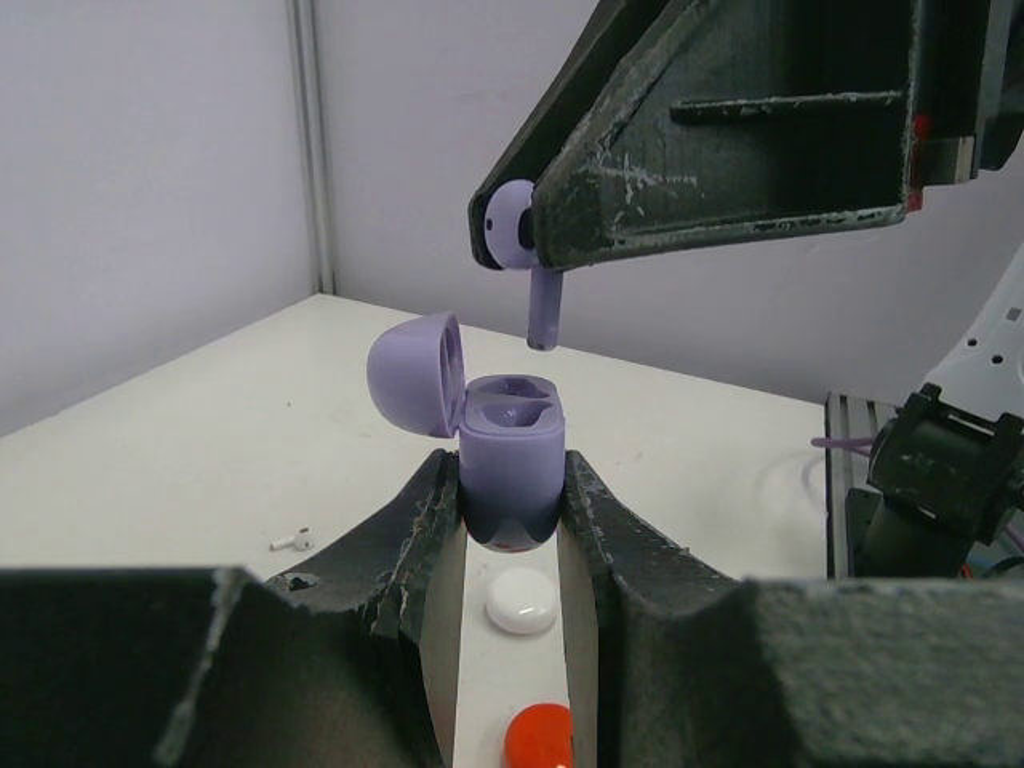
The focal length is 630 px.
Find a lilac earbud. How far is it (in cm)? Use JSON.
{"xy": [516, 229], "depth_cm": 11.1}
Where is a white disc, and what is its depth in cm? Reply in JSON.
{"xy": [524, 605], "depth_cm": 41.0}
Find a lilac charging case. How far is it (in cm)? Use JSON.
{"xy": [512, 447], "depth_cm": 11.1}
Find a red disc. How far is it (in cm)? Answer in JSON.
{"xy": [540, 738], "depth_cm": 32.8}
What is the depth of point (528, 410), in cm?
12.3
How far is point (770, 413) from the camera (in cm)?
68.9
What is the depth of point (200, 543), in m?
0.46
